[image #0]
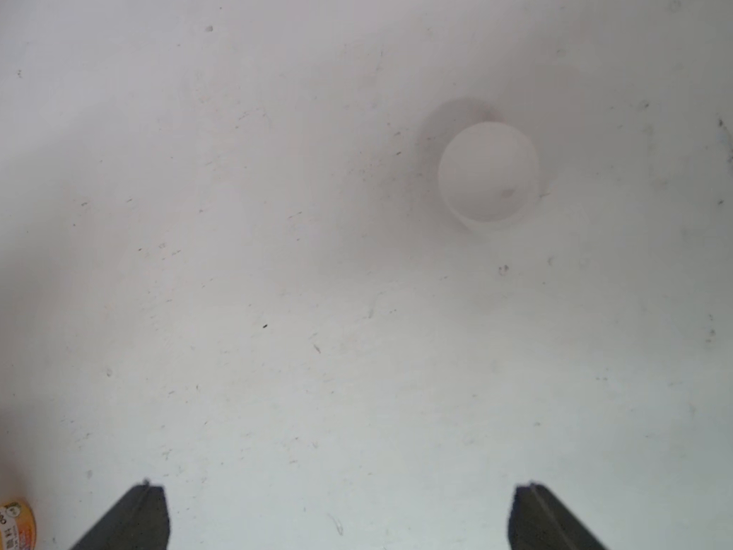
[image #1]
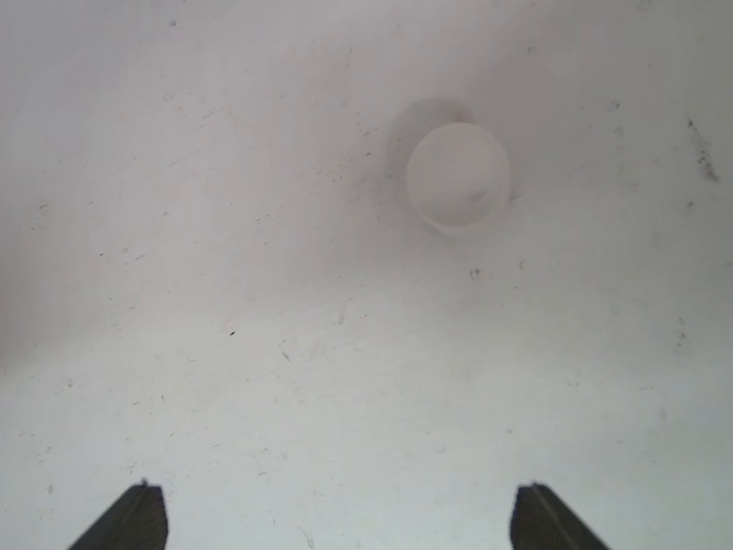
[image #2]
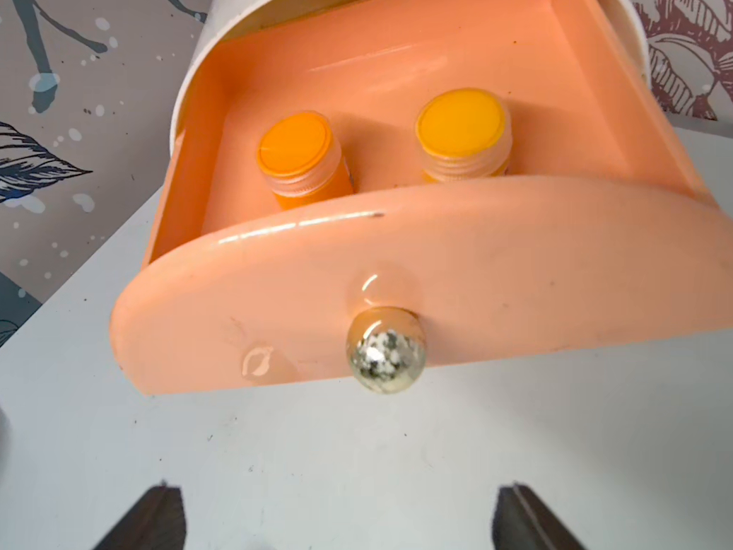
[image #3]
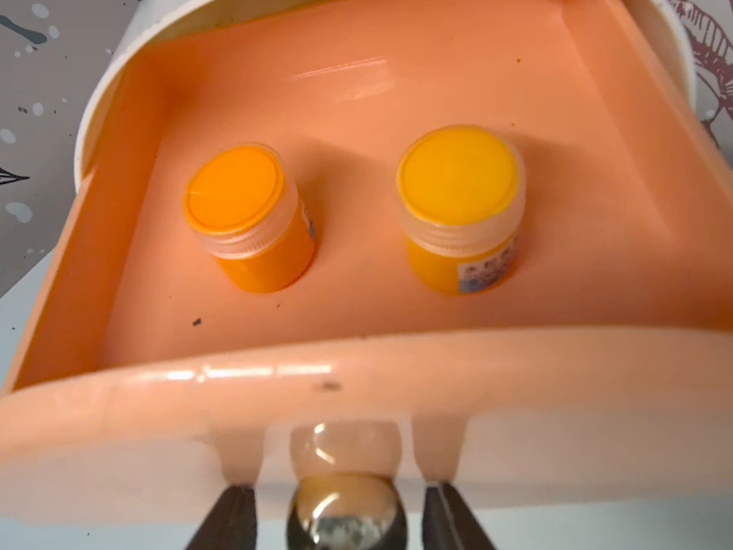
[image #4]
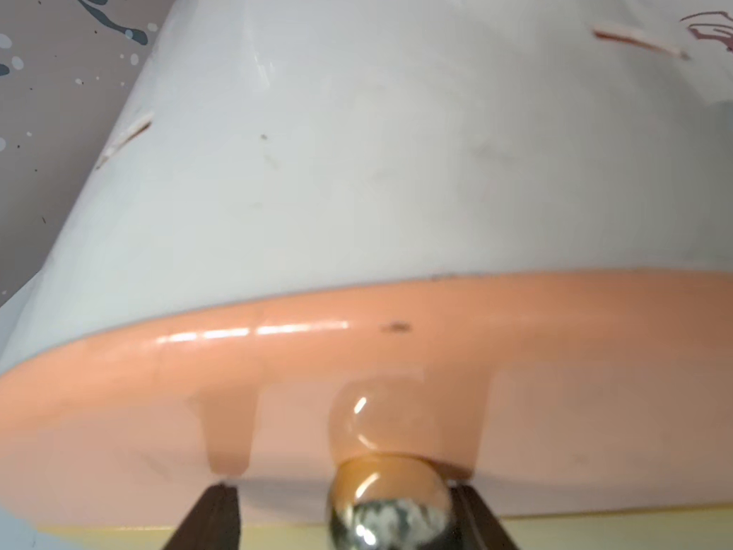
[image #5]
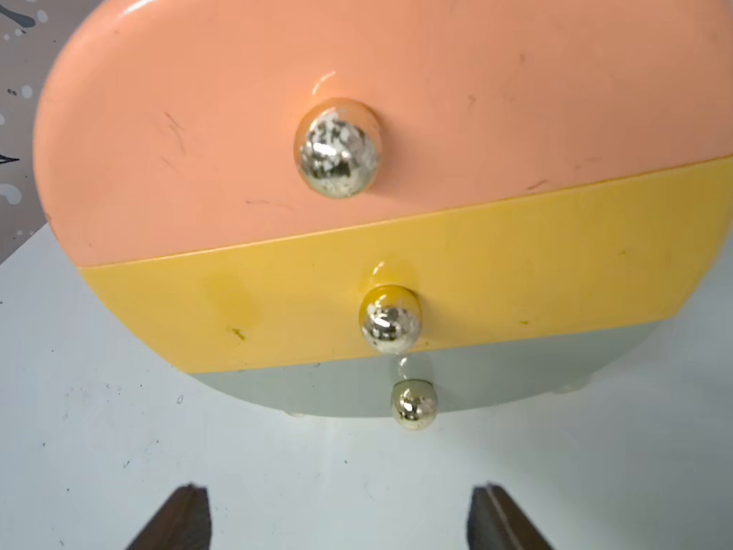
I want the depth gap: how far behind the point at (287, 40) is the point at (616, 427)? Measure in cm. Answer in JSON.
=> {"value_cm": 16.7}
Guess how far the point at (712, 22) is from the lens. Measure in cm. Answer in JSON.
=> {"value_cm": 11.2}
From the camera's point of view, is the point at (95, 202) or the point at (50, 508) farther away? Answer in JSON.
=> {"value": "point at (50, 508)"}
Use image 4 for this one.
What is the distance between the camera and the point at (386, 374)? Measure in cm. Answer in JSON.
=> {"value_cm": 6.6}
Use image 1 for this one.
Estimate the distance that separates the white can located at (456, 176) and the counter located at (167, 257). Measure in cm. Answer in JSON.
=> {"value_cm": 14.6}
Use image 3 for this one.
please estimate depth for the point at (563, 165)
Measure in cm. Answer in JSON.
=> {"value_cm": 15.2}
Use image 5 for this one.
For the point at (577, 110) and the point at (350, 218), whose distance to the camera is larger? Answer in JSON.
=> {"value": "point at (350, 218)"}
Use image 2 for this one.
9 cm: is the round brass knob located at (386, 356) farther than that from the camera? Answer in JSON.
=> {"value": true}
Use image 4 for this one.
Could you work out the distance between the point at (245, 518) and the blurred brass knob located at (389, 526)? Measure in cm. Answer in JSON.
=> {"value_cm": 4.9}
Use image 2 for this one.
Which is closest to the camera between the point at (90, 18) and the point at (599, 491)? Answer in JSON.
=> {"value": "point at (599, 491)"}
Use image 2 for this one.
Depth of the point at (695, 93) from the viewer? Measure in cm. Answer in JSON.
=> {"value_cm": 43.0}
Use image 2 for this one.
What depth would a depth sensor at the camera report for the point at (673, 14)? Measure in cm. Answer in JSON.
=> {"value_cm": 40.0}
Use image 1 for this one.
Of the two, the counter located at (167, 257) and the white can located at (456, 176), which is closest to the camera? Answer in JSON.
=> {"value": "white can"}
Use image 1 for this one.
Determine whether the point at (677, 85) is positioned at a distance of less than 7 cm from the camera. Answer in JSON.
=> {"value": false}
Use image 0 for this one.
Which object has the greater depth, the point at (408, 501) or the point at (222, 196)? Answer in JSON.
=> {"value": "point at (222, 196)"}
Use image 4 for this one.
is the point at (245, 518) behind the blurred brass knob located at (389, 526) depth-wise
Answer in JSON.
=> {"value": true}
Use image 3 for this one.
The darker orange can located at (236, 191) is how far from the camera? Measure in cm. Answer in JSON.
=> {"value_cm": 12.9}
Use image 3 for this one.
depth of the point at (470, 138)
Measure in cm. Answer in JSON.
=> {"value_cm": 12.5}
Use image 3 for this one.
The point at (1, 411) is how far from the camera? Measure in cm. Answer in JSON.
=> {"value_cm": 7.8}
